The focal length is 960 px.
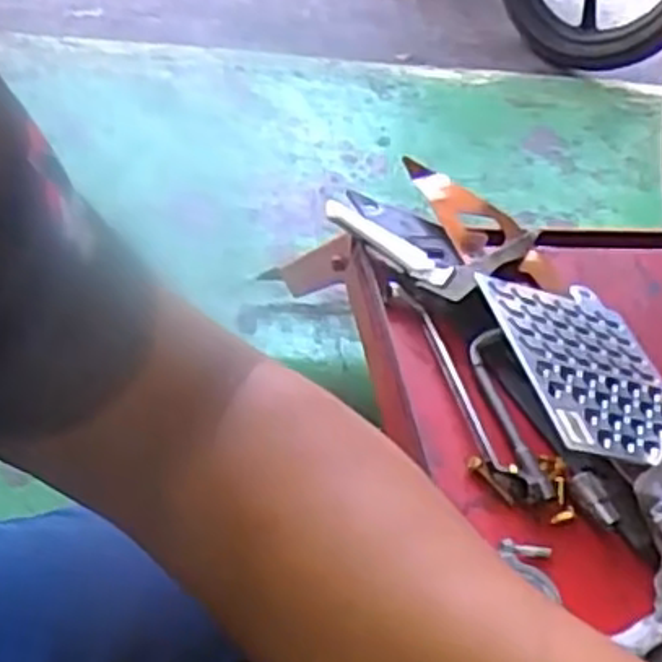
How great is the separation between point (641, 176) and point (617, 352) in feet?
3.48

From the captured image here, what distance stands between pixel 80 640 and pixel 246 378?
28.5cm

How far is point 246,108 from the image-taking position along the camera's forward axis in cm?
162.0

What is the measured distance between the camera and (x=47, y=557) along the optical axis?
23.72 inches

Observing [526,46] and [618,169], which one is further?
[526,46]

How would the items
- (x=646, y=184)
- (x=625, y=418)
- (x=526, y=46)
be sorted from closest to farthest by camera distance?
(x=625, y=418)
(x=646, y=184)
(x=526, y=46)

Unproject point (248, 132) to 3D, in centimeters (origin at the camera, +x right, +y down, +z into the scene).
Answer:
(-13.6, -32.4, 158.5)

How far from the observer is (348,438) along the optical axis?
36.7cm

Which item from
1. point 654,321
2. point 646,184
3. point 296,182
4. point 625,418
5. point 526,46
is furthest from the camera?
point 526,46

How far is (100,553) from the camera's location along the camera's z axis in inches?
24.09

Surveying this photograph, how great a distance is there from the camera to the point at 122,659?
0.58m

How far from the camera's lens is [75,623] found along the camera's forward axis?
582 millimetres

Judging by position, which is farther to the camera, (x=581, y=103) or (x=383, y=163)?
(x=581, y=103)

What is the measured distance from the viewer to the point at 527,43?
6.774ft

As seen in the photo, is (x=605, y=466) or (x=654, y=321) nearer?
(x=605, y=466)

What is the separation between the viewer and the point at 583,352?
0.70 meters

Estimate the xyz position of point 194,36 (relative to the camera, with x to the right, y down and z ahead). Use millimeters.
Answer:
(-265, -570, 1887)

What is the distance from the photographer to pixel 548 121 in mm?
1770

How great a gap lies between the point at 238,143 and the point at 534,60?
77.0 cm

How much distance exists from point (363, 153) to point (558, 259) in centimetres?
79.1

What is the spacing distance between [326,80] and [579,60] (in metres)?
0.60

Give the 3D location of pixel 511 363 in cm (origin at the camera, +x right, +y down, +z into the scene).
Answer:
(13.3, 2.4, 70.9)

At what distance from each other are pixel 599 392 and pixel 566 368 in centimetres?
2.8
